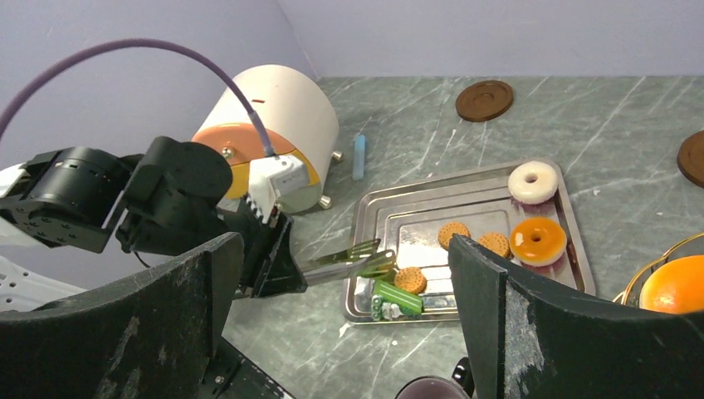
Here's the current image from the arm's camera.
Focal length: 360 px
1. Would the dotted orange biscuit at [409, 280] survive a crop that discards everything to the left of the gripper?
yes
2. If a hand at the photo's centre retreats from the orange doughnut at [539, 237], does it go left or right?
left
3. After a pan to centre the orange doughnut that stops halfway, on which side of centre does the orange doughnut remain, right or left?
right
